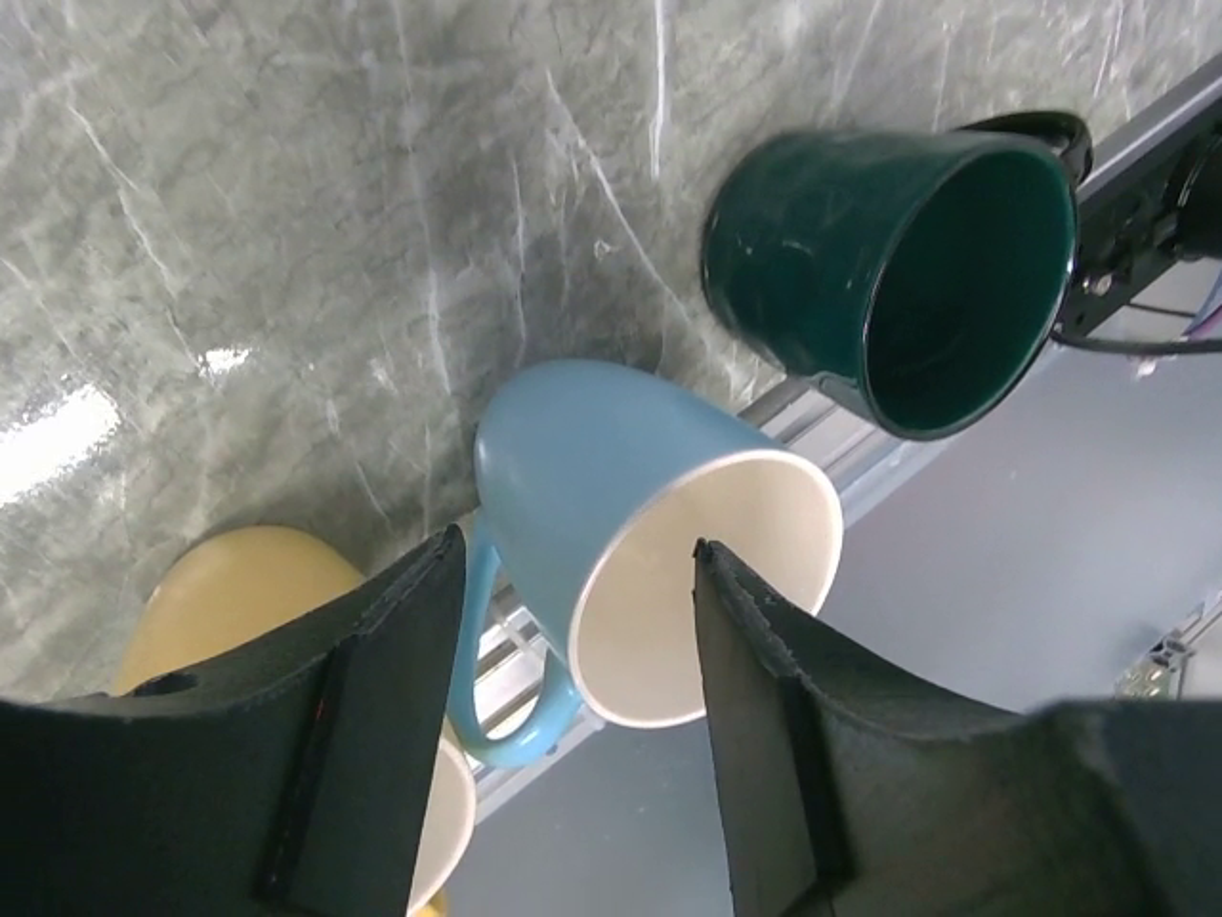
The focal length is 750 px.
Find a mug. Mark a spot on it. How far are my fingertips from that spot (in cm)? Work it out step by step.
Where the fingertips would meet: pixel (578, 552), depth ≈ 14.9 cm
Mug: pixel (608, 467), depth ≈ 18.0 cm
Forward = object depth − fingertip depth = 18.0 − 14.9 = 3.1 cm
Right of the fingertips ≈ 0.6 cm
Down from the fingertips ≈ -1.7 cm
Distance = √(forward² + right² + down²) = √(3.1² + 0.6² + (-1.7)²) = 3.6 cm
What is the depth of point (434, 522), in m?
0.262
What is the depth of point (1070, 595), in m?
0.532
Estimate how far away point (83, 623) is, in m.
0.220
